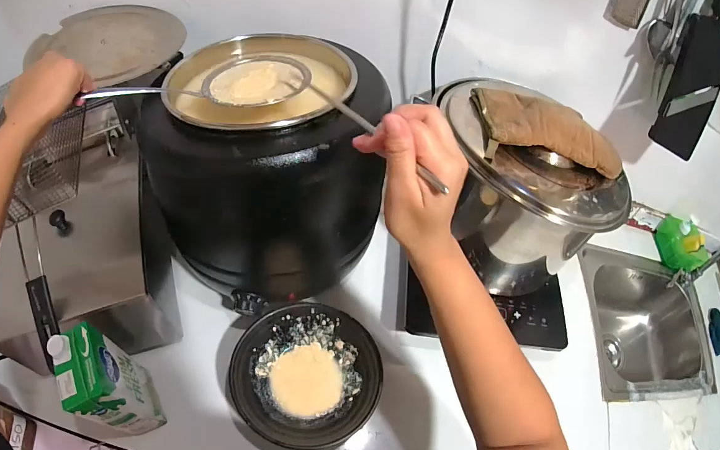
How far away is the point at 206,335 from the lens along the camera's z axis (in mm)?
522

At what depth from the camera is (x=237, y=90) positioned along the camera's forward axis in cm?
37.6

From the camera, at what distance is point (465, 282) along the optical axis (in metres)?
0.29

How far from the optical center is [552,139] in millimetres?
425

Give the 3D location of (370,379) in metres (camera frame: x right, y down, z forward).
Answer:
(0.016, 0.199, 0.466)

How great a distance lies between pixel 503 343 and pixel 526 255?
0.21 meters

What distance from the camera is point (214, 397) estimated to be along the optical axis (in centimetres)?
46.7

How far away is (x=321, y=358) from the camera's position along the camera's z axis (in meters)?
0.51

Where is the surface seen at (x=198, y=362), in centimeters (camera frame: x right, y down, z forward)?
(-23.4, 19.7, 49.0)

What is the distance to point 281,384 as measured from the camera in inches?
18.72

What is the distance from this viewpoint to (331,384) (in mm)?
487

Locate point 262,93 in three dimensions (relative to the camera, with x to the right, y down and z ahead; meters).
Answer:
(-0.098, -0.141, 0.376)

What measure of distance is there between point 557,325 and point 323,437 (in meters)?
0.40

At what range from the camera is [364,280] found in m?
0.62

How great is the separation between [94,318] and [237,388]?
23.2cm
